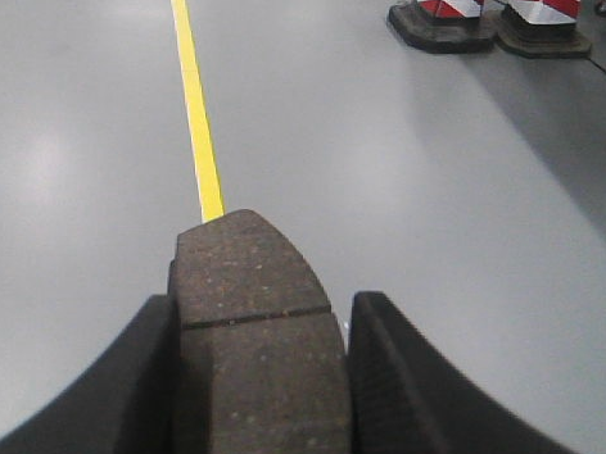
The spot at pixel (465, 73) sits 89 inches from the camera.
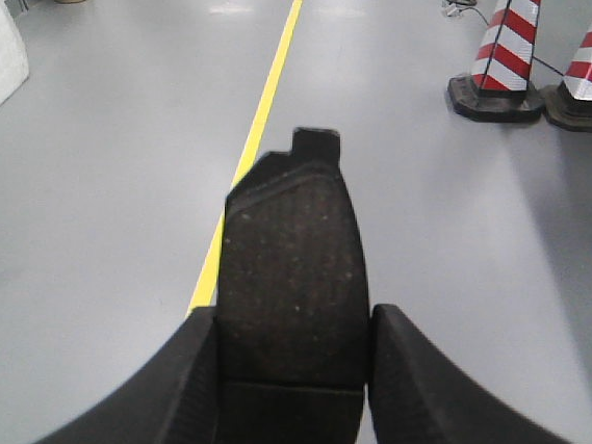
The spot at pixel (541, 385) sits 49 inches from the camera.
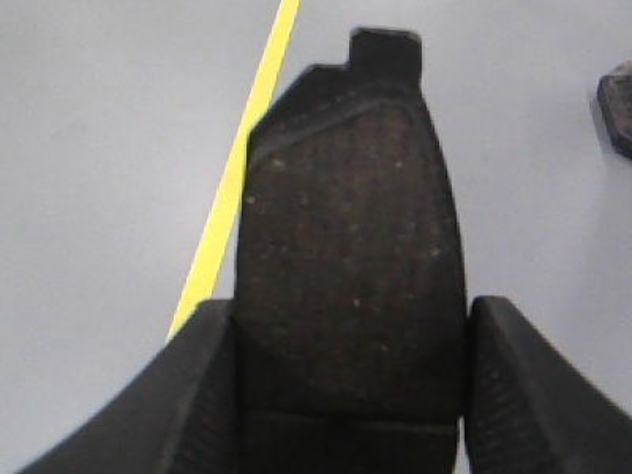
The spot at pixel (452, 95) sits 75 inches from the camera.
